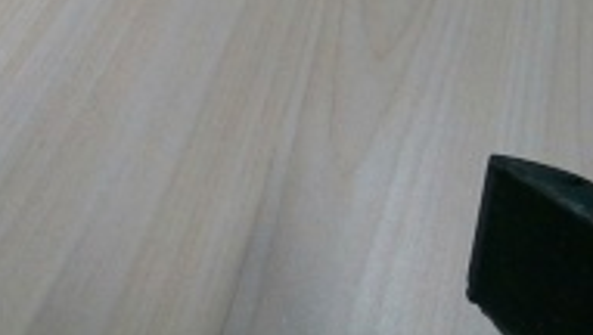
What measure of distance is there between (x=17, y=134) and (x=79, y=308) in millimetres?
42

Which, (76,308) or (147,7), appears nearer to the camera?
(76,308)

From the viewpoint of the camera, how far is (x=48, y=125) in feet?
0.477

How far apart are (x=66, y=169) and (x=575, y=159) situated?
0.429 feet

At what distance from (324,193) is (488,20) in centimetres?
8.3

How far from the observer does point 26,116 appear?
145 mm

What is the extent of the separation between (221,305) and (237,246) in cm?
1.4

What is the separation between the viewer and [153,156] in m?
0.151

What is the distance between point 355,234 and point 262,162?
0.027 meters

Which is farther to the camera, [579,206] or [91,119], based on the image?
[91,119]

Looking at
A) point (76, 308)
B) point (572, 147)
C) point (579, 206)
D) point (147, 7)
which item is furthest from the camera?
point (572, 147)

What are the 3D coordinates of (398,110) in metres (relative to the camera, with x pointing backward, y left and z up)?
(-0.181, -0.025, 0.015)

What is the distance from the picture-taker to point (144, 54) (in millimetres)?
163

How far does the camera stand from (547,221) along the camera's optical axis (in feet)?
0.295

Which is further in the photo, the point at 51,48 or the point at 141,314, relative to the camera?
the point at 51,48

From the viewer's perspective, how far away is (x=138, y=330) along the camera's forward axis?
13.2cm

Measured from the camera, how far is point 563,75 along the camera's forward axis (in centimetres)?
20.7

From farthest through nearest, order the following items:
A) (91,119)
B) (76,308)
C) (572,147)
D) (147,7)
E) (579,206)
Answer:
(572,147) → (147,7) → (91,119) → (76,308) → (579,206)

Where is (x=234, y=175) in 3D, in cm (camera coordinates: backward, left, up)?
(-15.6, 1.5, -0.2)

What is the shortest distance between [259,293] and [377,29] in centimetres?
8.6

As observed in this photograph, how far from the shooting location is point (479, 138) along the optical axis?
186 millimetres

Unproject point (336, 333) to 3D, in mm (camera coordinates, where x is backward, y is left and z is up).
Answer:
(-146, -8, -35)

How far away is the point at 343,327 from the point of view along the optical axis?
0.483ft
